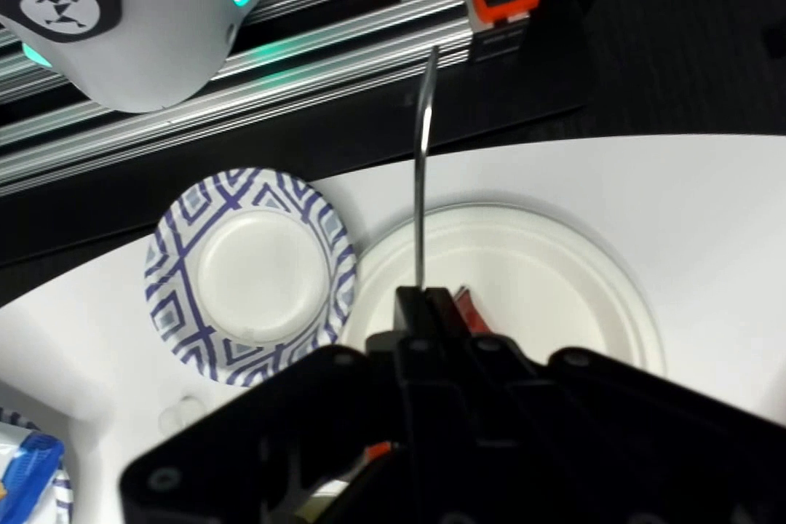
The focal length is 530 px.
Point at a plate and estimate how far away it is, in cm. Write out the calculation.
Position in the image: (250, 259)
Edges: (153, 323), (341, 221)
Size in pixels = √((341 - 153)² + (323 - 221)²) = 214 px
Actual size ≈ 14.9 cm
Distance from the camera = focal length × actual size / size in pixels = 530 × 14.9 / 214 = 36.9 cm
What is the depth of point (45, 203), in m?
0.44
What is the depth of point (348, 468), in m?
0.12
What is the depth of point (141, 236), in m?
0.43
